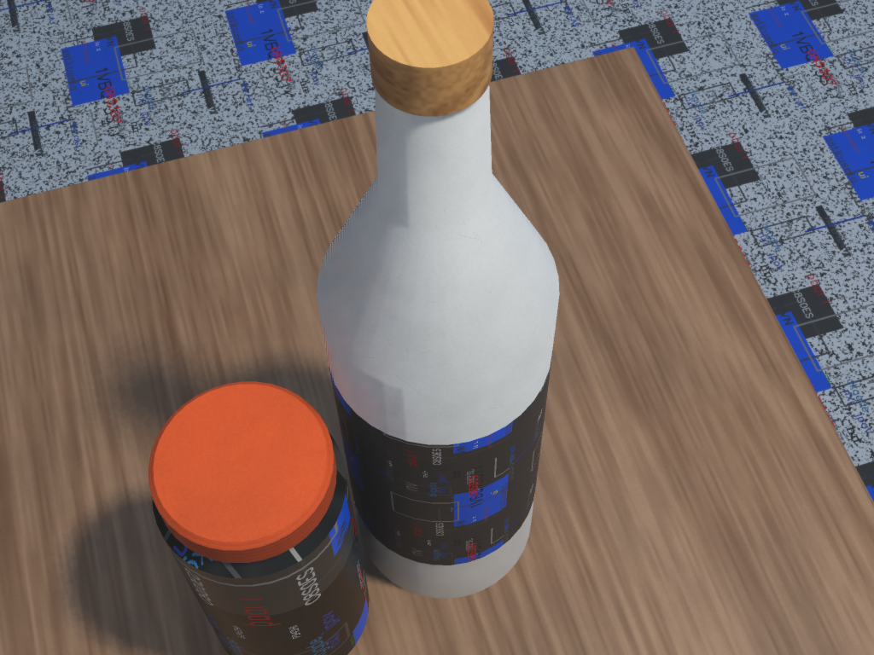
Estimate the distance from the camera to the surface at x=597, y=240. (Unit: mm)
628 mm
quick q: the jar at x=261, y=521 farther from cam than the surface at x=664, y=480? Return a boolean.
false
How far is the bottle at x=439, y=315 from where the picture was taken? (Unit: mm)
359 mm
in the picture how much farther away the surface at x=522, y=445 is than the surface at x=404, y=88
(Unit: mm)
139 mm
Is the camera more than 660 mm away from the surface at x=504, y=452? Return a boolean.
false
